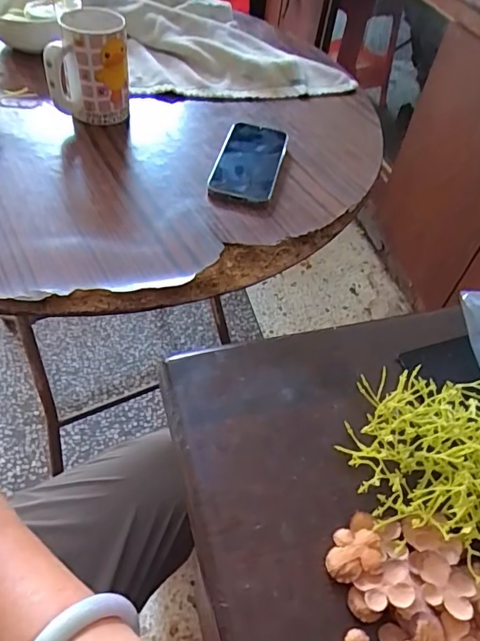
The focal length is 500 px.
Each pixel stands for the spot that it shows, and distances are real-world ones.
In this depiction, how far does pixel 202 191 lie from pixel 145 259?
0.139 metres

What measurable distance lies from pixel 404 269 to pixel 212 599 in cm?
153.7

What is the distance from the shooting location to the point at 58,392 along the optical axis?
4.198 feet

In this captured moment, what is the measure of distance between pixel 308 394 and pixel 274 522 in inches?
4.07

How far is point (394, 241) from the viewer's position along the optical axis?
168.0 centimetres

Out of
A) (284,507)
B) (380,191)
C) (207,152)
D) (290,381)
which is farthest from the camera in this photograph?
(380,191)

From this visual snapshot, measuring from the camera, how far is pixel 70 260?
521 millimetres

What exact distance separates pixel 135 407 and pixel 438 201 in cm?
103.5

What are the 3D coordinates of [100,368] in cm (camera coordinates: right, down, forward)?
(-37.4, 12.9, 133.5)

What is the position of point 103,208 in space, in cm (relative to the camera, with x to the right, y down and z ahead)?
(-15.6, -12.7, 56.9)

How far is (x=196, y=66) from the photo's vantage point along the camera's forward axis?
88.2cm

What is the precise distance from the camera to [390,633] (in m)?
0.287

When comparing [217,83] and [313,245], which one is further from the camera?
[217,83]

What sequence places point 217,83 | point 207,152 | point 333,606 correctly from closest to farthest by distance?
point 333,606 → point 207,152 → point 217,83

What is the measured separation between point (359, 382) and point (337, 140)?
49.0 cm

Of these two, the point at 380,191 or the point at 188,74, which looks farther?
the point at 380,191

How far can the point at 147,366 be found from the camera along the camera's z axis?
1.361 m

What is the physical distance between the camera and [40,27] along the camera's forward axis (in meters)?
0.751

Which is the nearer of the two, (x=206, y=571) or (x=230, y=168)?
(x=206, y=571)

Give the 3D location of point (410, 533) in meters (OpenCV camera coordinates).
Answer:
(0.110, 0.137, 0.321)

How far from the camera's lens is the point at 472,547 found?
32.1 cm

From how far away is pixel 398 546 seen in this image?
1.049 feet

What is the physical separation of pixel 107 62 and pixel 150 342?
884 millimetres
